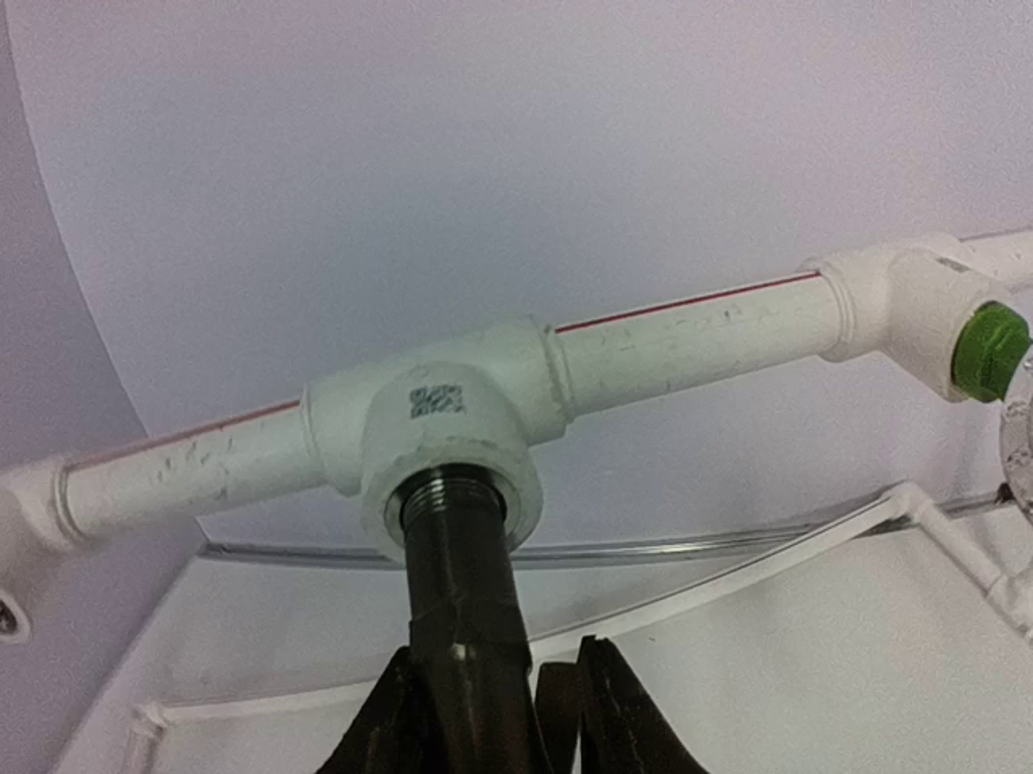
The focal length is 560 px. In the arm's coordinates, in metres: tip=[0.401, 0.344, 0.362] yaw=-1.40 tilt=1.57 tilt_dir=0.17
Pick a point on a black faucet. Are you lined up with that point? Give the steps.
Black faucet: at (470, 613)
Spot straight below the gripper: (516, 665)
Error right in the image: about -0.005 m
Error up in the image: about -0.003 m
Image right, in the arm's axes = (cos(yaw), sin(yaw)) = (cos(-1.40), sin(-1.40)) = (0.170, -0.985)
Image up, in the arm's axes = (-sin(yaw), cos(yaw)) = (0.985, 0.170)
Move = error right * image right + error up * image up = -0.005 * (0.170, -0.985) + (-0.003) * (0.985, 0.170) = (-0.004, 0.004) m
Goal = tip + move = (0.401, 0.344) + (-0.004, 0.004) = (0.397, 0.348) m
Length of the move = sqrt((-0.004)^2 + 0.004^2) = 0.006 m
Lined up (within 0.02 m)? 0.006 < 0.02, so yes
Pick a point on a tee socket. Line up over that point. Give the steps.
Tee socket: at (444, 426)
Spot straight below the gripper: (516, 665)
Error right in the image: about -0.008 m
Error up in the image: about 0.034 m
Image right, in the arm's axes = (cos(yaw), sin(yaw)) = (cos(-1.40), sin(-1.40)) = (0.170, -0.985)
Image up, in the arm's axes = (-sin(yaw), cos(yaw)) = (0.985, 0.170)
Move = error right * image right + error up * image up = -0.008 * (0.170, -0.985) + 0.034 * (0.985, 0.170) = (0.032, 0.014) m
Goal = tip + move = (0.401, 0.344) + (0.032, 0.014) = (0.433, 0.358) m
Length of the move = sqrt(0.032^2 + 0.014^2) = 0.035 m
Lined up to begin with (within 0.02 m)? 0.035 >= 0.02, so no
